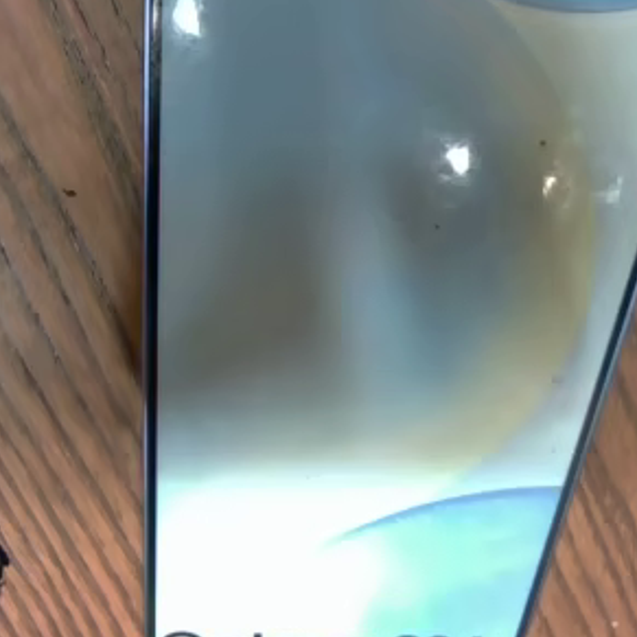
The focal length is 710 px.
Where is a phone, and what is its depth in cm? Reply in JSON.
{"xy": [432, 53], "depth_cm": 9.4}
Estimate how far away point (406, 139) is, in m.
0.098
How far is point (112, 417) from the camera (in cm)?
12.4
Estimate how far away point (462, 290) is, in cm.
10.8
